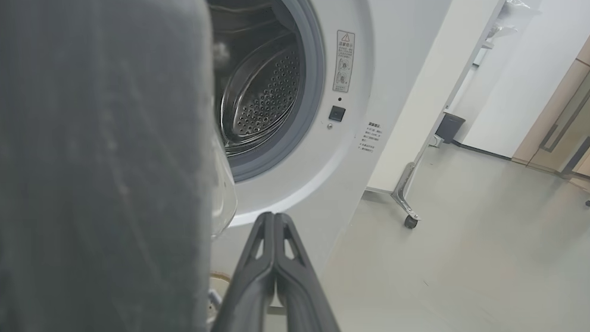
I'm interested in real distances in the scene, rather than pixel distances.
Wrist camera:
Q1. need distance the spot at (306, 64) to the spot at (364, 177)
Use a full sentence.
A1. The direct distance between the spot at (306, 64) and the spot at (364, 177) works out to 19.1 cm.

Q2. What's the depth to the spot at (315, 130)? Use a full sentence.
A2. Measured from the camera, the spot at (315, 130) is 43.7 cm away.

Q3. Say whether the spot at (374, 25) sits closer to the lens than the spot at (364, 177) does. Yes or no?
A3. yes

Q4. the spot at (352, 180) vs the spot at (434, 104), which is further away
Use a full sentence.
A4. In this photo, of the spot at (352, 180) and the spot at (434, 104), the more distant one is the spot at (434, 104).

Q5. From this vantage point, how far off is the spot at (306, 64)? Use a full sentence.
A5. Seen from the camera, the spot at (306, 64) lies at a depth of 39.0 cm.

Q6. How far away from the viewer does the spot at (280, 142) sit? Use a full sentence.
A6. In camera coordinates, the spot at (280, 142) has a depth of 43.5 cm.

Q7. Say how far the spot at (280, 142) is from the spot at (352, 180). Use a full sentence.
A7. Measured in 3D, the distance from the spot at (280, 142) to the spot at (352, 180) is 12.7 cm.

